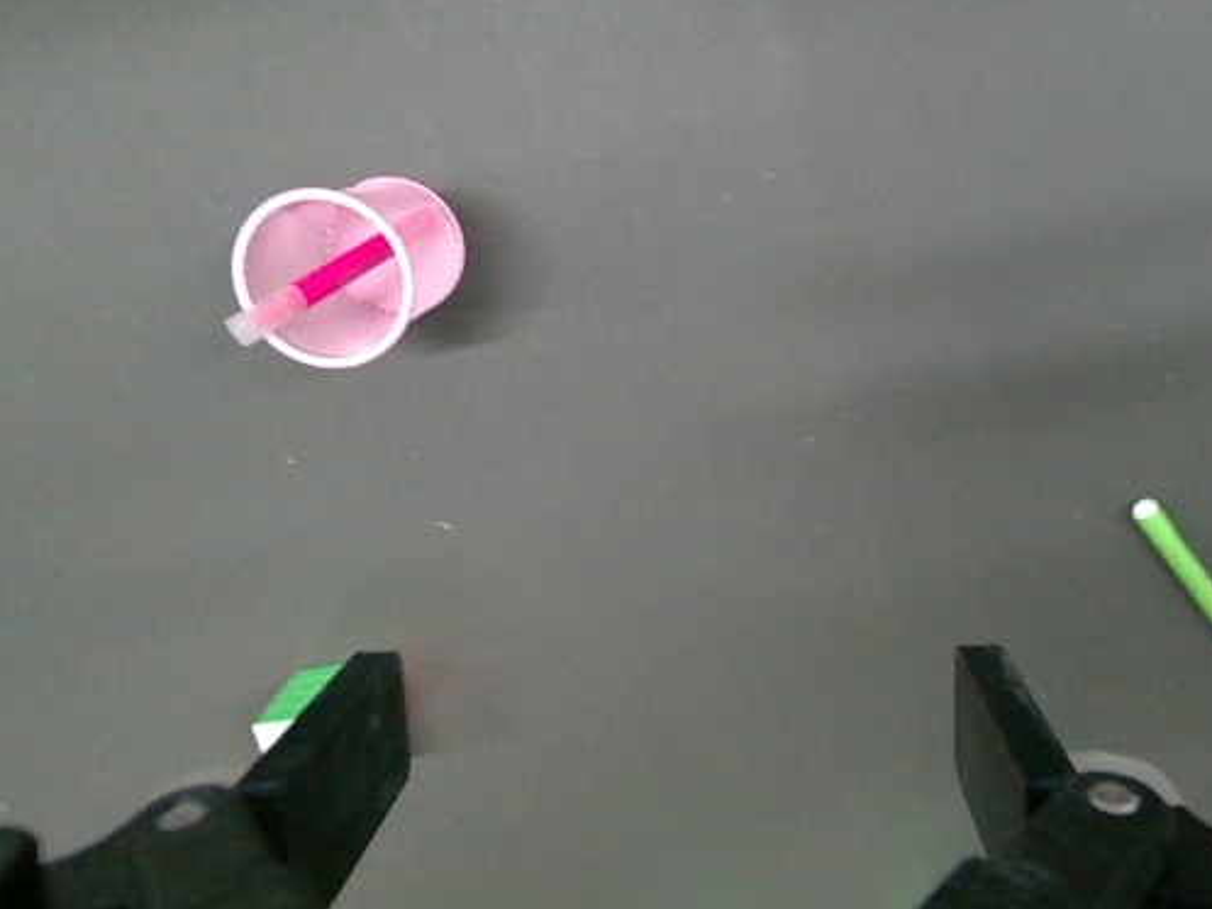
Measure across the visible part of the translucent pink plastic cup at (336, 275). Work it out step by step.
True size ≈ 12.4 cm
Endpoints: (234, 290), (463, 258)
Size in pixels = √((463 − 234)² + (290 − 258)²) = 231 px
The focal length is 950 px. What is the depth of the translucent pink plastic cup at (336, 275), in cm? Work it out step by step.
Distance = focal length × true size ÷ size in pixels = 950 × 12.4 ÷ 231 = 51.0 cm
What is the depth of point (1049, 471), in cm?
58.6
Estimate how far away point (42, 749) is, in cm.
66.3
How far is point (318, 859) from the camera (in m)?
0.123
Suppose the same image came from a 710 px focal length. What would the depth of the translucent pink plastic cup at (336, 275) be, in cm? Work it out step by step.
Distance = focal length × true size ÷ size in pixels = 710 × 12.4 ÷ 231 = 38.1 cm
